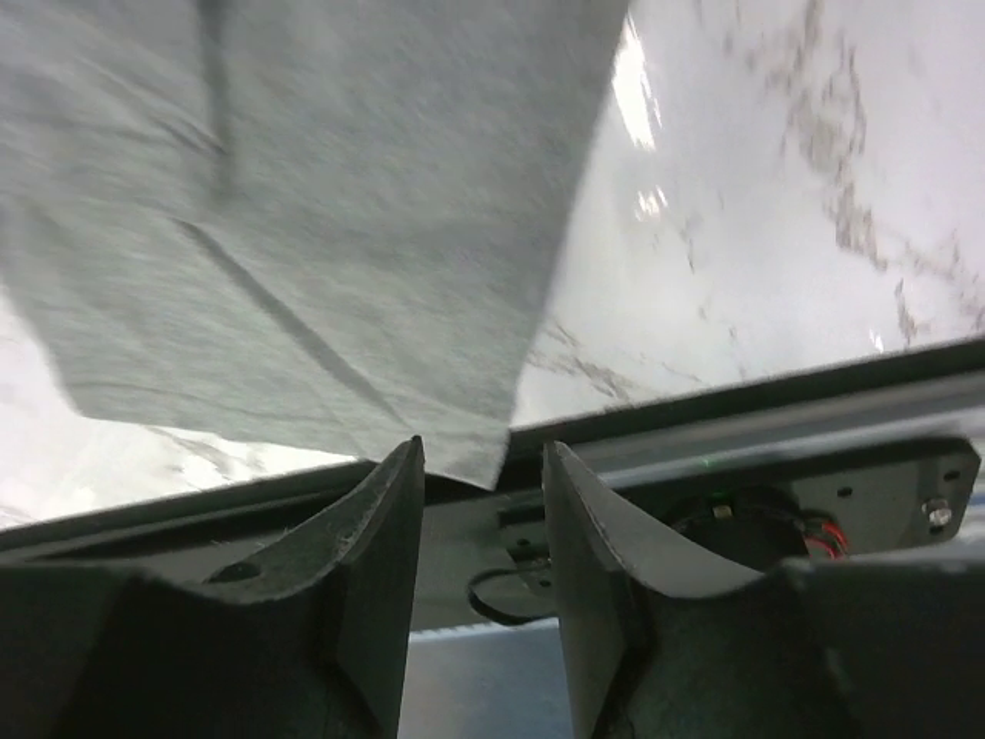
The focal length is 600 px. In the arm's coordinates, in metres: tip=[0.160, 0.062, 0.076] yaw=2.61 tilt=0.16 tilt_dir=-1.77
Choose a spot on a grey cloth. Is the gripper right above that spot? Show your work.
Grey cloth: at (285, 216)
Spot straight below the gripper: (493, 299)
Error right in the image ≈ -0.062 m
Error up in the image ≈ 0.031 m
Image right, in the arm's axes = (cos(yaw), sin(yaw)) = (cos(2.61), sin(2.61)) = (-0.862, 0.507)
Image up, in the arm's axes = (-sin(yaw), cos(yaw)) = (-0.507, -0.862)
Move = error right · image right + error up · image up = -0.062 · (-0.862, 0.507) + 0.031 · (-0.507, -0.862) = (0.038, -0.058) m
New position = tip + move = (0.160, 0.062) + (0.038, -0.058) = (0.198, 0.004) m
Distance to move = √(0.038² + (-0.058)²) = 0.069 m
Lined up (within 0.02 m)? 0.069 ≥ 0.02, so no
